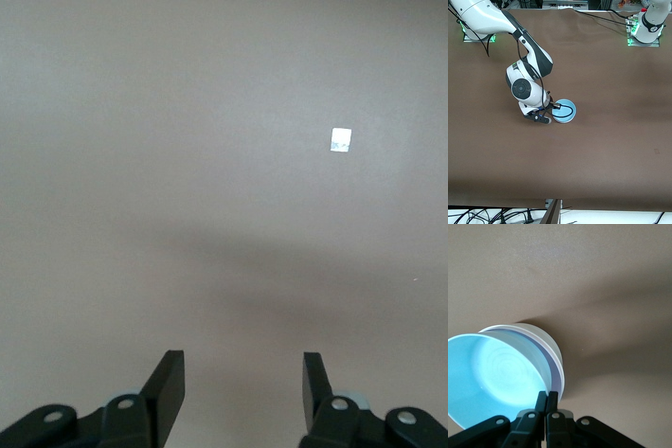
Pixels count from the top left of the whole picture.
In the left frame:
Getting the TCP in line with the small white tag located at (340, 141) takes 111 mm to the right and 155 mm up.
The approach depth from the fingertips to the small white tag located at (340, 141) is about 352 mm.
